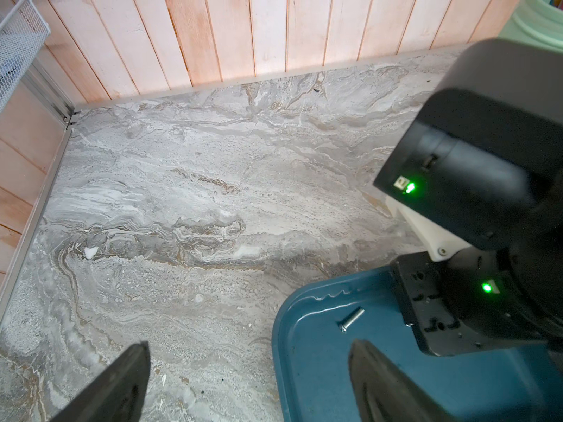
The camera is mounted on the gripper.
(1) How much approach distance remains between the fingertips and the screw at column 348, row 321? Answer in a sentence.
Solution: To be level with the screw at column 348, row 321, the gripper must still advance 11.9 cm.
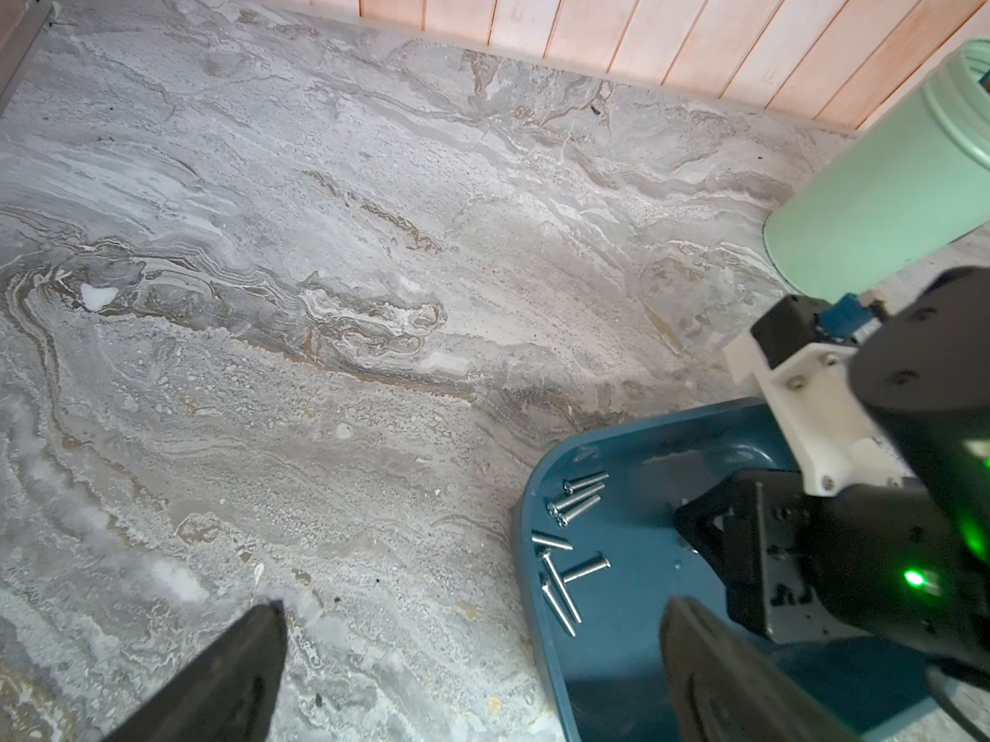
(2) How much approach distance remains between the fingertips and the long screw at column 572, row 609? Answer in a sentence.
Solution: To be level with the long screw at column 572, row 609, the gripper must still advance 10.2 cm.
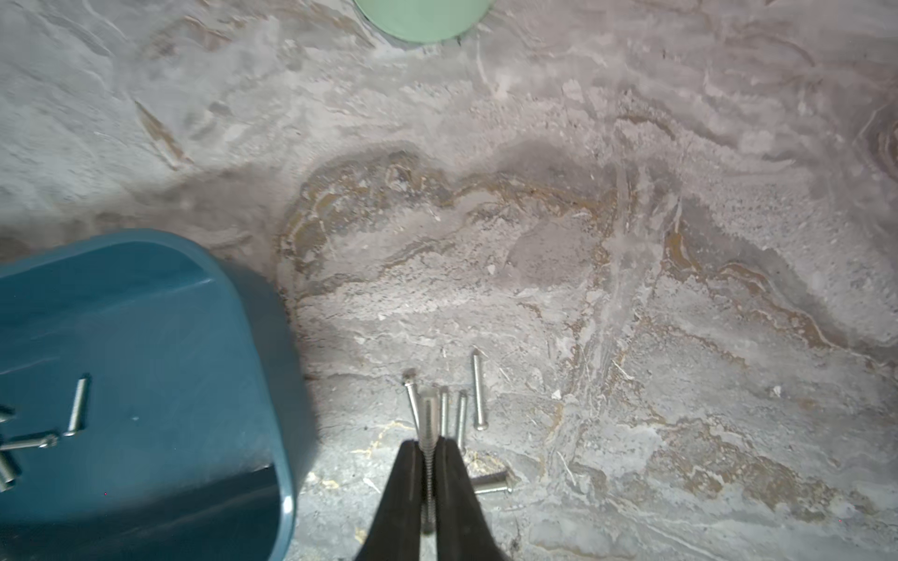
(3) How much approach distance remains between the fingertips and the screw at column 481, row 423? Answer in a sentence.
Solution: To be level with the screw at column 481, row 423, the gripper must still advance 7.7 cm.
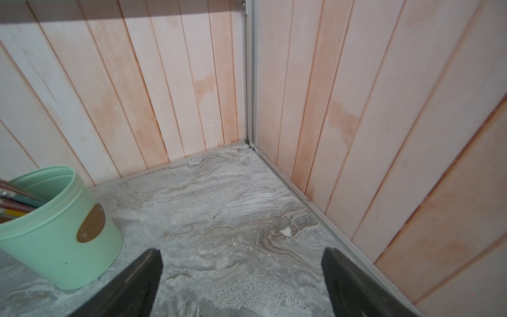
(4) How much approach distance remains between the fingertips and the pale green cup? Answer in a sentence.
Solution: To be level with the pale green cup, the gripper must still advance 9.1 cm.
